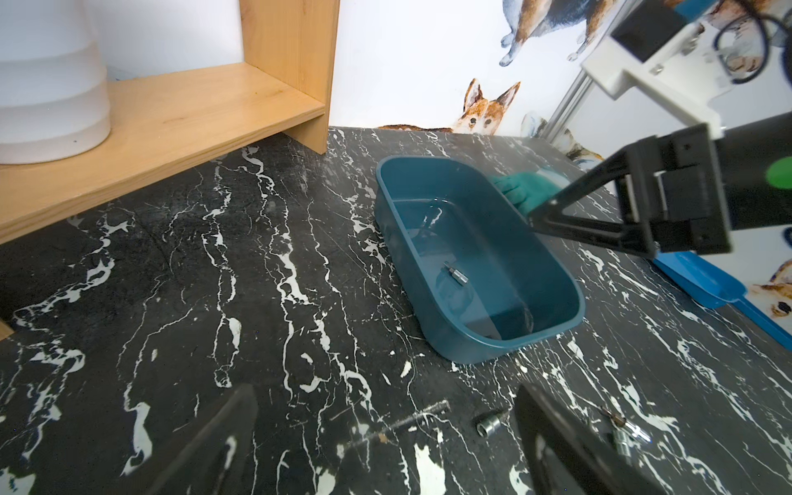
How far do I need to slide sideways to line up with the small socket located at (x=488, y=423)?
Around 8.3 centimeters to the right.
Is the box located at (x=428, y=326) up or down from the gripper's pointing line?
It's down.
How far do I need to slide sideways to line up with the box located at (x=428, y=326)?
Around 3.7 centimeters to the right.
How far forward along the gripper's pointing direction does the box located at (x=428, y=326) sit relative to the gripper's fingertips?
The box located at (x=428, y=326): 13.0 centimeters.
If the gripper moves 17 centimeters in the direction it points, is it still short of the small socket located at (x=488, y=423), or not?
No.
